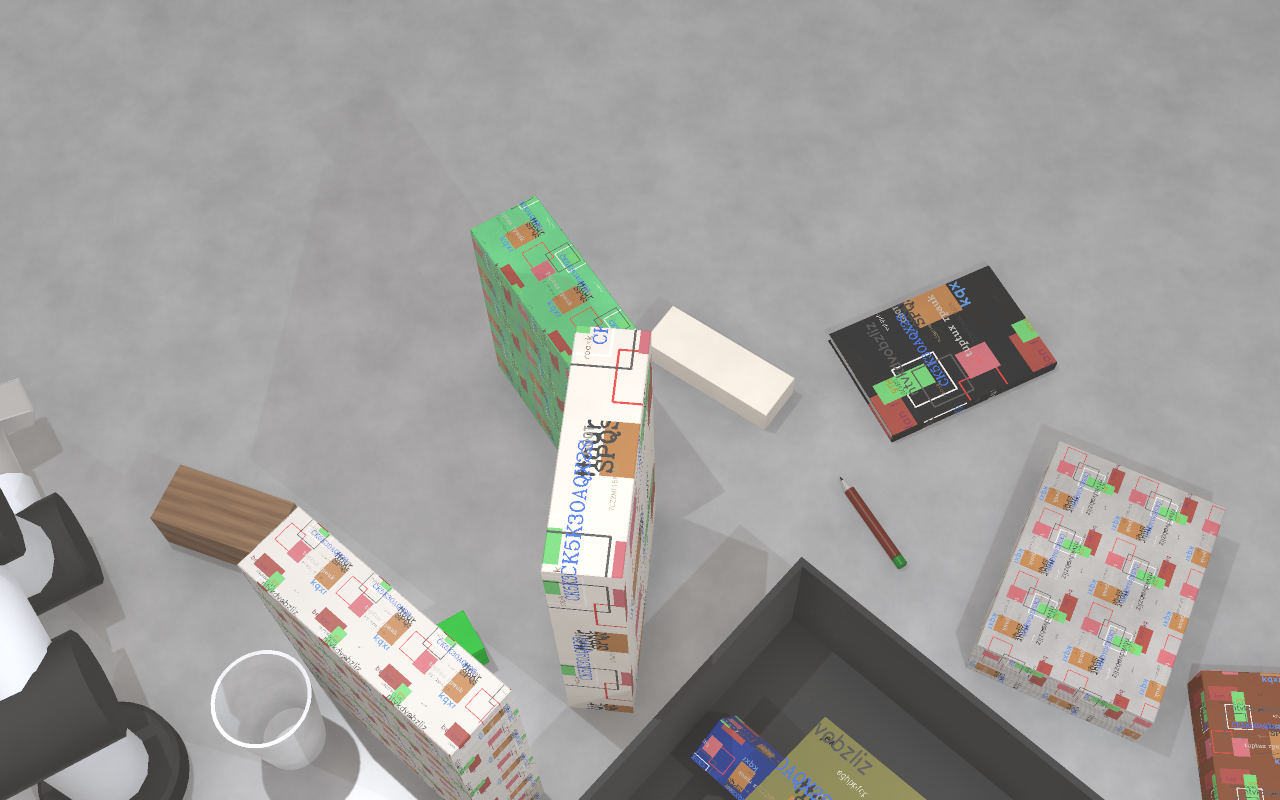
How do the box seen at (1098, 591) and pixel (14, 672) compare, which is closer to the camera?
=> pixel (14, 672)
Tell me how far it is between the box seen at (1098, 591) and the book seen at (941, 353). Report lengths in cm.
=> 27.2
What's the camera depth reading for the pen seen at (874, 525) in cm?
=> 129.3
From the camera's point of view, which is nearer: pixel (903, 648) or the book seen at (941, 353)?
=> pixel (903, 648)
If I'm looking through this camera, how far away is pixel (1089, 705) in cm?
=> 118.8
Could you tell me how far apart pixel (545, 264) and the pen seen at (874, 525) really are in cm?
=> 37.2
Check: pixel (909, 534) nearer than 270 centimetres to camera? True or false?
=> true
